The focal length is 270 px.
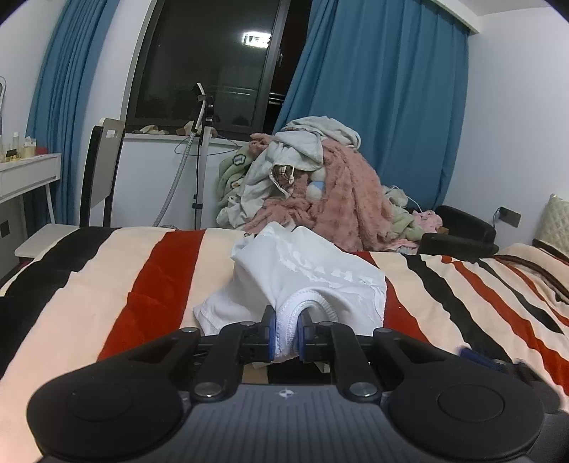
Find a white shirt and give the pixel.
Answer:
[306, 281]

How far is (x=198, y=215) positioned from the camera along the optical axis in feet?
4.388

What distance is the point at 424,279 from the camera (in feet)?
2.024

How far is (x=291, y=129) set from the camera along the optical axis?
128.3 centimetres

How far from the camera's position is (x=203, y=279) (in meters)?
0.425

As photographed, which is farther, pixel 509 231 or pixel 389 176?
pixel 389 176

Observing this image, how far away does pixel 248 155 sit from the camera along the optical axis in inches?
49.88

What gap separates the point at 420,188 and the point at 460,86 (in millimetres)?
1003

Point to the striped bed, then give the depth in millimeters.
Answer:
(107, 285), 344 millimeters

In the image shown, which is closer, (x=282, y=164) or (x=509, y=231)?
(x=282, y=164)

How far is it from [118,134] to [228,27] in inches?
42.39

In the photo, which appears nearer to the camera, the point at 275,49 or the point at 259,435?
the point at 259,435

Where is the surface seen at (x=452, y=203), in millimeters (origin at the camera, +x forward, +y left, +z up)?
(1828, -1328, 371)

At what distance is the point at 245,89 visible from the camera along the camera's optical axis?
148.6 cm

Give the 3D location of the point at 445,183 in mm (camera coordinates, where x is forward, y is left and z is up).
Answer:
(1850, -1286, 537)

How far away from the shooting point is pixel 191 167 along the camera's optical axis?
1.369 m

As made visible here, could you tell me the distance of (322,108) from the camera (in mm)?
1464

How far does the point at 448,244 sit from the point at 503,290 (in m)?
0.530

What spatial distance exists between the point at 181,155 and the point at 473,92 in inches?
89.13
